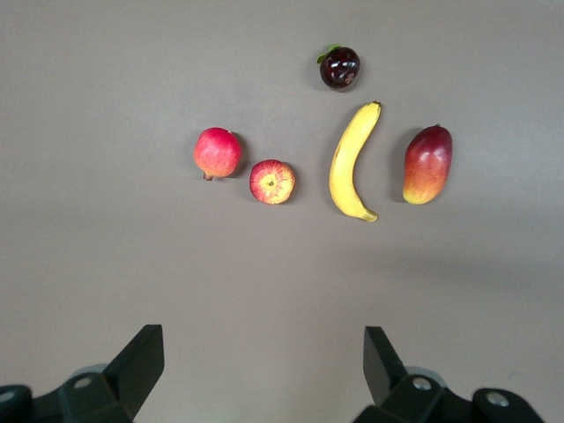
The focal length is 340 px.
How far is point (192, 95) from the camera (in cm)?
59.2
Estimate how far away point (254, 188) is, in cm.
54.1
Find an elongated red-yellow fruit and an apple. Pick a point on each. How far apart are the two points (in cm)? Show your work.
Elongated red-yellow fruit: pixel (429, 150), depth ≈ 49.9 cm
Apple: pixel (273, 180), depth ≈ 53.6 cm
Offset in the image plane ≈ 23.4 cm
Depth offset = 53.6 - 49.9 = 3.7 cm
Straight-line distance = sqrt(offset in the image plane^2 + depth offset^2) = sqrt(23.4^2 + 3.7^2) = 23.7 cm
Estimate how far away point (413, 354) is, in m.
0.61
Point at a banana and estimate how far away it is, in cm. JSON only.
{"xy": [345, 197], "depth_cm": 55.1}
